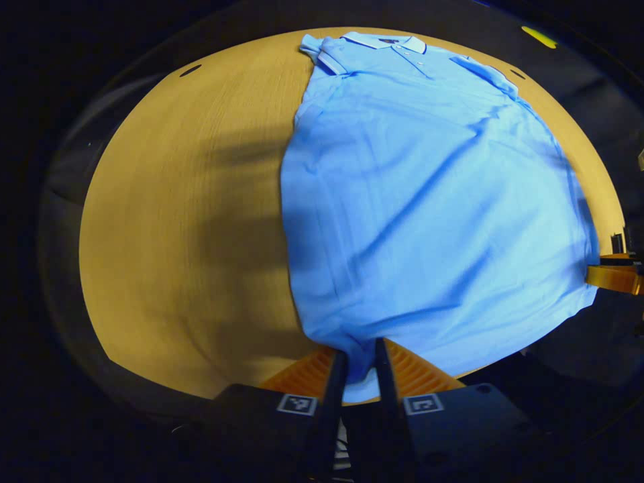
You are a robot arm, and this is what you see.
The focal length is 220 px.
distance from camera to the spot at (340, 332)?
12.6cm
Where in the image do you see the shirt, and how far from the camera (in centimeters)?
(428, 201), 13.6cm
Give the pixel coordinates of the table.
(186, 221)
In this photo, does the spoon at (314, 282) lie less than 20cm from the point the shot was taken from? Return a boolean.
not visible
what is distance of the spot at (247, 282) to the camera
13.6cm
